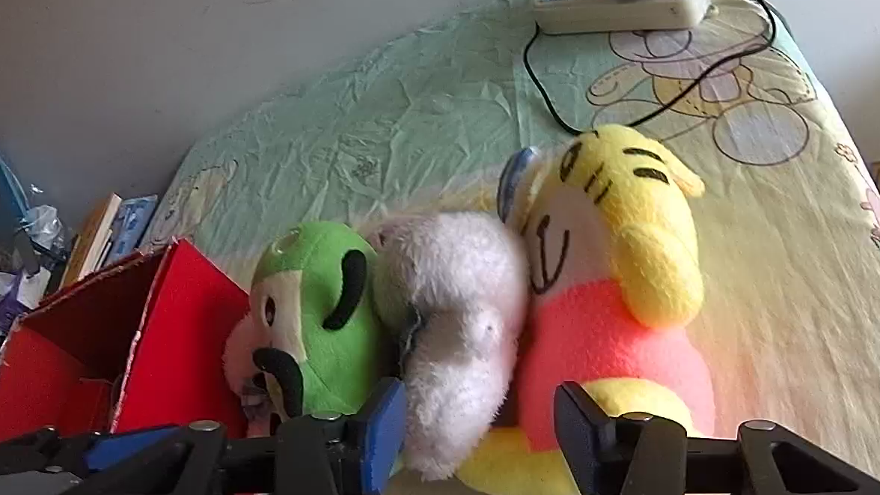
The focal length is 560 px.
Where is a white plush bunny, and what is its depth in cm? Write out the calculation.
Location: (450, 275)
Endpoints: (445, 212), (464, 459)
Size in pixels = √((464 − 445)² + (459 − 212)²) = 248 px
True size ≈ 10.6 cm
Distance from the camera = focal length × true size ÷ size in pixels = 560 × 10.6 ÷ 248 = 23.9 cm
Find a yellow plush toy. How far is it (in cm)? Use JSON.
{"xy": [605, 222], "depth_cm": 22.5}
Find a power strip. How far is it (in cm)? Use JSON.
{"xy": [572, 1], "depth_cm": 46.1}
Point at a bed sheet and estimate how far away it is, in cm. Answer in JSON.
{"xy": [813, 333], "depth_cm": 24.2}
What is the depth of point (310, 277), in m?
0.251
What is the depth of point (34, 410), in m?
0.390
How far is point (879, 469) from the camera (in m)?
0.189
